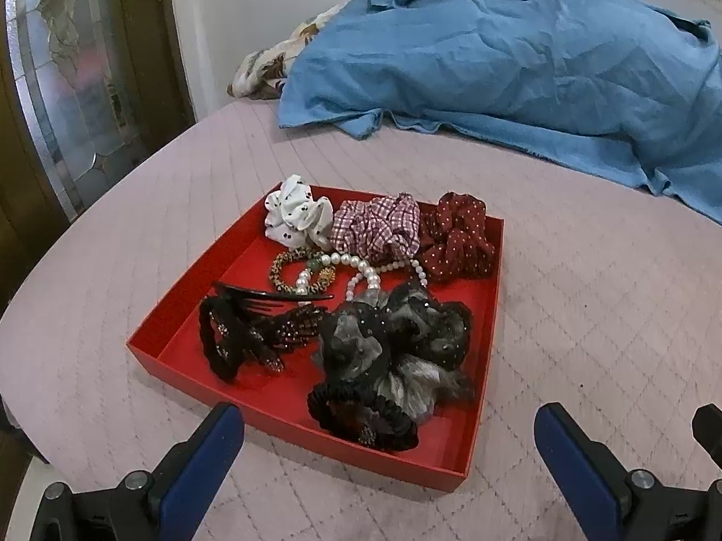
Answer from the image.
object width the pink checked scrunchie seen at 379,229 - 7 cm.
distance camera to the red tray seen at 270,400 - 21 cm.
